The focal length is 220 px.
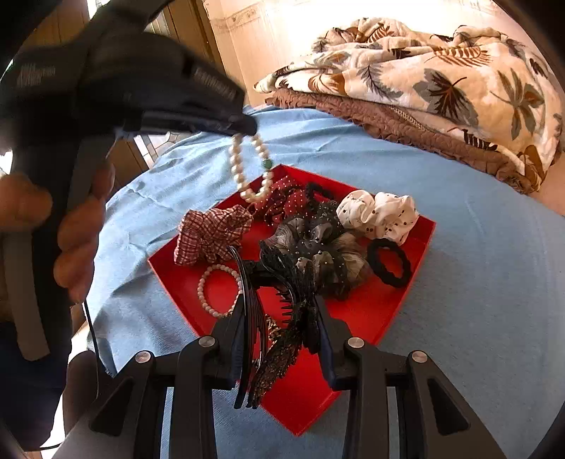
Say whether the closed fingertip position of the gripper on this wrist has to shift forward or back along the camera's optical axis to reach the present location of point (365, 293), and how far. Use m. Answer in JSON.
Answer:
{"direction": "forward", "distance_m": 0.061}

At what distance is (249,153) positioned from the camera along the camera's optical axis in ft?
1.438

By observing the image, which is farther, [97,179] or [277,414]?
[277,414]

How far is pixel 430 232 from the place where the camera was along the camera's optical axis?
0.642ft

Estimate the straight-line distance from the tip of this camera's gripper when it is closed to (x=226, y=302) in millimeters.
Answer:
98

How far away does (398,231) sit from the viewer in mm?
195

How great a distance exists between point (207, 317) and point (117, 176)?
0.919 metres

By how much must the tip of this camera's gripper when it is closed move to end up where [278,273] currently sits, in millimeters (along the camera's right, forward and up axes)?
(-2, 1, 19)

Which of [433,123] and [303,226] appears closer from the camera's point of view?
[303,226]

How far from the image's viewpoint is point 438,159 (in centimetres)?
33.1

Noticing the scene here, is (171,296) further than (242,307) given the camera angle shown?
Yes

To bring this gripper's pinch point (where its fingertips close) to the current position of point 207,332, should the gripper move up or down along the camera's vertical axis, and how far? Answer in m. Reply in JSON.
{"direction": "down", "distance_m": 0.048}

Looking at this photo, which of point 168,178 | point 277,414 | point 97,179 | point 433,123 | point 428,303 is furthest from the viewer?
point 168,178

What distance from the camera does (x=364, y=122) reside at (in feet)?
1.412

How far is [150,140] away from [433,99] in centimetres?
107.3

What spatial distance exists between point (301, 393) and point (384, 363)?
0.113 m

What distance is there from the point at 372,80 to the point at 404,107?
92mm

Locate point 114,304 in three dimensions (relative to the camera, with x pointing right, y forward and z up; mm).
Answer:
(-204, 206, -75)

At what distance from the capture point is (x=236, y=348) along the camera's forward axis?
7.8 centimetres

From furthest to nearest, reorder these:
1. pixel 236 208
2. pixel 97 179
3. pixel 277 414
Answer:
pixel 236 208 → pixel 277 414 → pixel 97 179

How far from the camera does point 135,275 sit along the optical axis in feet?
0.788

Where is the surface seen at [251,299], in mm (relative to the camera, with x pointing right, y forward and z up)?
(-14, 108, -28)

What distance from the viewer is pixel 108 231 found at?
365mm

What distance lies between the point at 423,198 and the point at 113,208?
25.48 inches

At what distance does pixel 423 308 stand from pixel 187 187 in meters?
0.439

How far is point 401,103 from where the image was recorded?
0.327 m

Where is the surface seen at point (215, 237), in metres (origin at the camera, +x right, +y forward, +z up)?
(-0.068, 0.227, 0.008)
